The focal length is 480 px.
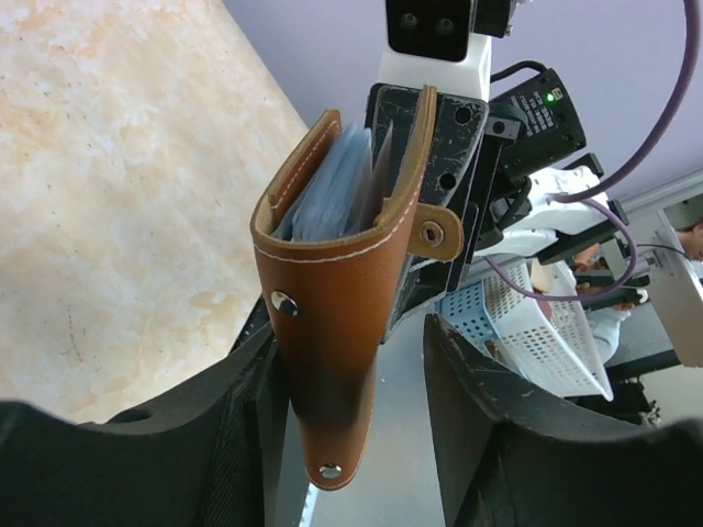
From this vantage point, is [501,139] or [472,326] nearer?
[501,139]

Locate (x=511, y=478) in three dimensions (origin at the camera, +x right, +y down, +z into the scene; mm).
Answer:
(21, 29, 63)

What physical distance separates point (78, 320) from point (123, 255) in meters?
0.060

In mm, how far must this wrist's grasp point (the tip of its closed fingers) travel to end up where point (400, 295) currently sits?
69

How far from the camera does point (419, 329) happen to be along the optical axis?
73.8 centimetres

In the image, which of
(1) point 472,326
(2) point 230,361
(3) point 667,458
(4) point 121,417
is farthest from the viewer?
(1) point 472,326

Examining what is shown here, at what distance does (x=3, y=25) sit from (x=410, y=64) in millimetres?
281

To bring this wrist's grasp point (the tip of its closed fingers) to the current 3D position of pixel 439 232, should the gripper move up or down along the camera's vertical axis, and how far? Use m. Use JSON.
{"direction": "up", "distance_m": 0.031}

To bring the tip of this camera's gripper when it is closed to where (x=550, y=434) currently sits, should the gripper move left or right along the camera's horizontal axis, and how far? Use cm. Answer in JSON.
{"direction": "right", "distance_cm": 2.2}

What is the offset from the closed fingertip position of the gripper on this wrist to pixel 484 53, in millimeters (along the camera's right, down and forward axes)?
(67, -128, 94)

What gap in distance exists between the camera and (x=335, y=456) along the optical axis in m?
0.141

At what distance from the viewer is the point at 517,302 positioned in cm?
75.1

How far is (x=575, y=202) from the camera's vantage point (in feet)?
1.526

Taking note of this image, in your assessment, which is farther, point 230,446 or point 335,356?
point 335,356

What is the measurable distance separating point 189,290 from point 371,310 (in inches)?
11.57

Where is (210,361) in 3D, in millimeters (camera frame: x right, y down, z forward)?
(-106, 74, 358)

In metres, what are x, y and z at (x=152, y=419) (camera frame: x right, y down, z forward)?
(-0.028, 0.022, 0.067)

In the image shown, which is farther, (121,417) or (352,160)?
(352,160)

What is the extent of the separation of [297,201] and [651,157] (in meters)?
0.800

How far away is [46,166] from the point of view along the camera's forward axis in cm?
30.5

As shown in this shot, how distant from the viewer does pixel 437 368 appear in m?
0.118

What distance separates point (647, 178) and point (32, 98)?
0.815 meters

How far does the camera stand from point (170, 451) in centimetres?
5.3

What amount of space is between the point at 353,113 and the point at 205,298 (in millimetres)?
439

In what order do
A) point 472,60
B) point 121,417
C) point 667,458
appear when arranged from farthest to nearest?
point 472,60, point 121,417, point 667,458

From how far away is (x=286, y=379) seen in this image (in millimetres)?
128

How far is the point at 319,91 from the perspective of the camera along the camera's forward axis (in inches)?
27.74
